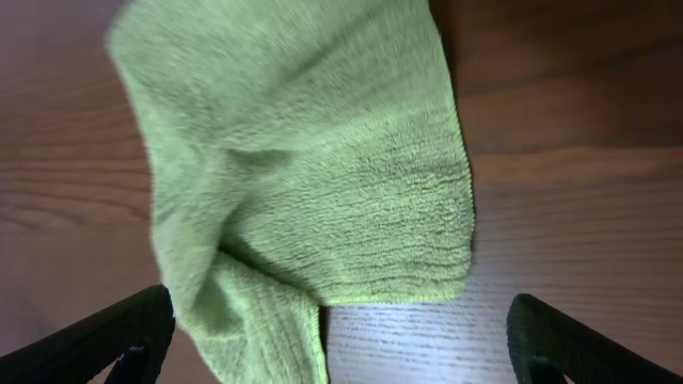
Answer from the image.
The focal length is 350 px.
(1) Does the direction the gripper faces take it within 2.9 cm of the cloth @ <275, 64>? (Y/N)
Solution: N.
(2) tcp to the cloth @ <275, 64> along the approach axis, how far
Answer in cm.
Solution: Around 12.7 cm.
